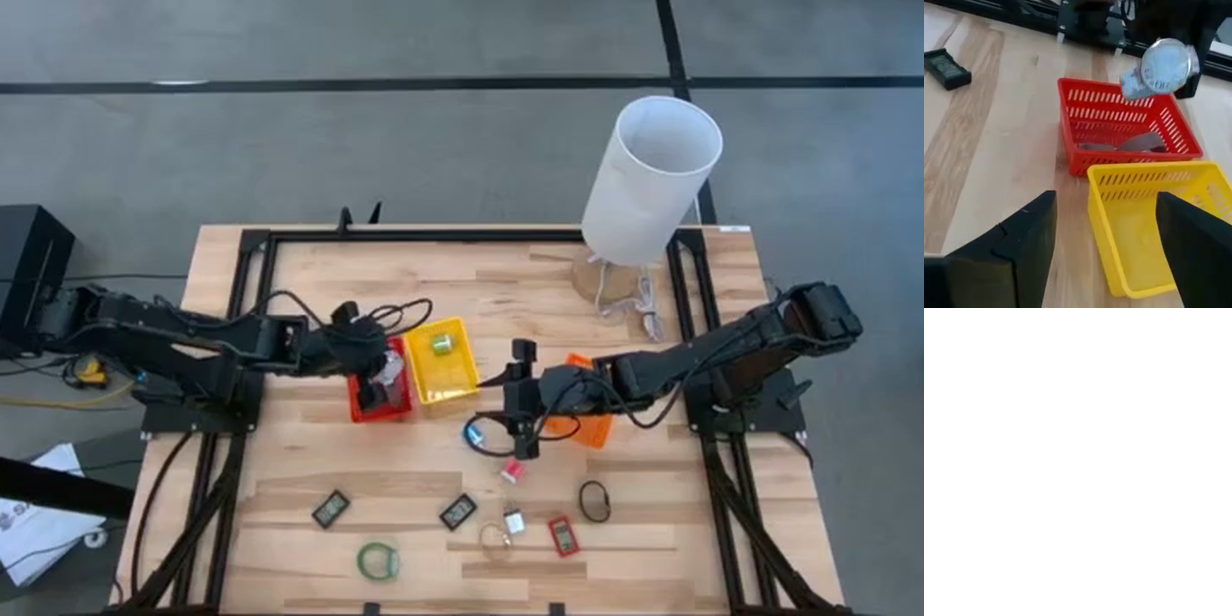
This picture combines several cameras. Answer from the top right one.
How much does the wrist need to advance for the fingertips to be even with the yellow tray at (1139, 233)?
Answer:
143 mm
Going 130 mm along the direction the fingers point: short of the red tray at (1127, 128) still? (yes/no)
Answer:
Yes
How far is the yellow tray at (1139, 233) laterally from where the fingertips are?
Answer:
49 mm to the right
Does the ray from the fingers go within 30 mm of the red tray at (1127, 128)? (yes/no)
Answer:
No
